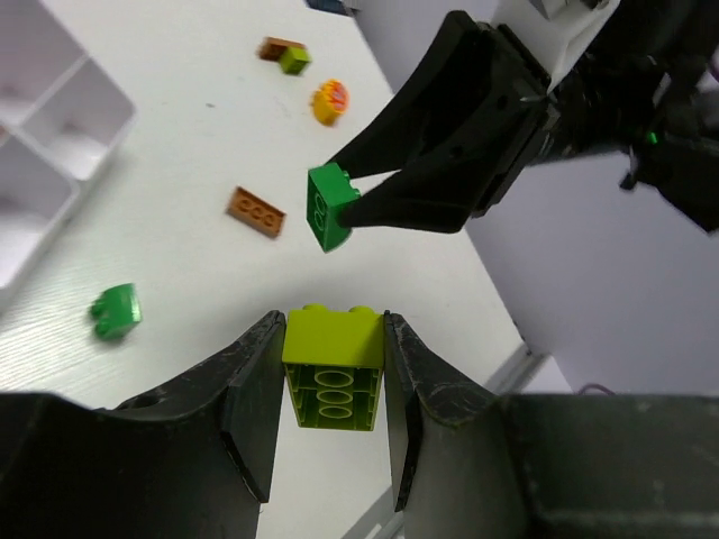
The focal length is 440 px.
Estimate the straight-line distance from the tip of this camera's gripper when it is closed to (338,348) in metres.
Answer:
0.01

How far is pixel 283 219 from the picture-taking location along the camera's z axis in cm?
50.5

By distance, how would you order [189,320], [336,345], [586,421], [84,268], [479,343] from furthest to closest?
[479,343], [189,320], [84,268], [336,345], [586,421]

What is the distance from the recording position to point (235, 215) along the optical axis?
476 millimetres

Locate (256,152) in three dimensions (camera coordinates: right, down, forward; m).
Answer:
(-0.114, -0.147, 0.532)

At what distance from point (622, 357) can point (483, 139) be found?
671 millimetres

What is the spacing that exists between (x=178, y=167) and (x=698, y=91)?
436 millimetres

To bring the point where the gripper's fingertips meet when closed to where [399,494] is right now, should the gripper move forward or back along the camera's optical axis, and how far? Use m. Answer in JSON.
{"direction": "back", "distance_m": 0.055}

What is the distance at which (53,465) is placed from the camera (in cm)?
3.7

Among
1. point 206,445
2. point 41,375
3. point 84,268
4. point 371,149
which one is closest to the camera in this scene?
point 206,445

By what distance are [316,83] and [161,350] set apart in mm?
459

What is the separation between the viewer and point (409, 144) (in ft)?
0.93

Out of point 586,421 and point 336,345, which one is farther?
point 336,345

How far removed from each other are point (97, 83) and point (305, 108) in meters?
0.31

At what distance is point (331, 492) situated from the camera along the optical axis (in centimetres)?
43.8

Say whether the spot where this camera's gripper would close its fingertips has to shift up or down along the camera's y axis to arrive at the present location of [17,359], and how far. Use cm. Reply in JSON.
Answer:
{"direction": "down", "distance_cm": 4.6}

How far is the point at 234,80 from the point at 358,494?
50.7cm

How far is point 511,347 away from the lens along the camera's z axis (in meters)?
0.74

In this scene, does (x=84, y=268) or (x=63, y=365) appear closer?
(x=63, y=365)

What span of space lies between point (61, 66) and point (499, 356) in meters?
0.66

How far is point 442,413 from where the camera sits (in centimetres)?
6.6

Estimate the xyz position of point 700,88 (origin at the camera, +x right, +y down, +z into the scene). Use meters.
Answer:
(0.215, -0.114, 0.269)

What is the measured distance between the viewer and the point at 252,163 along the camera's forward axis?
1.715ft

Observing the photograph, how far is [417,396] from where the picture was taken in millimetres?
78

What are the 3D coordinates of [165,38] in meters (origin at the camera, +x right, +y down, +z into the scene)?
(-0.215, -0.272, 0.505)

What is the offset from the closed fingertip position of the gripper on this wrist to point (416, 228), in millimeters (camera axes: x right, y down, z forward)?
(47, -45, 130)

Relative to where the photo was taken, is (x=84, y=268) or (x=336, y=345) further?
(x=84, y=268)
